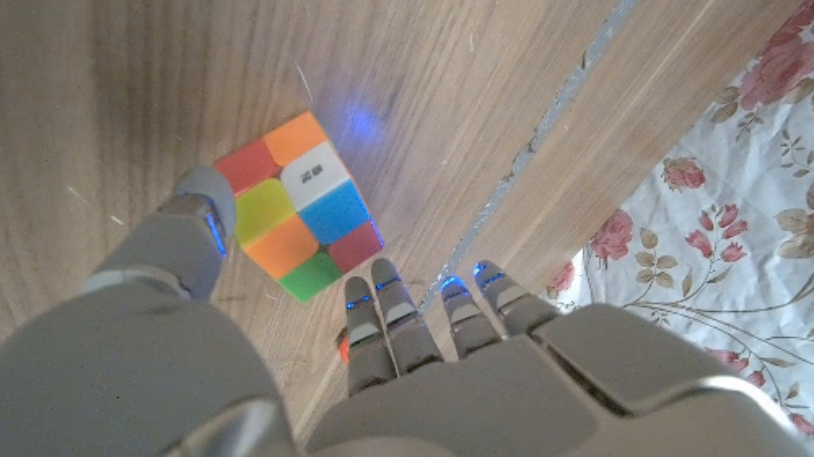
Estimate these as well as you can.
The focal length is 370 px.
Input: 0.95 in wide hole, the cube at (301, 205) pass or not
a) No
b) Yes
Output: a)
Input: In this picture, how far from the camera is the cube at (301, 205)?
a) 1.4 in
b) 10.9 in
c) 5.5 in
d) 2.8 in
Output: c)
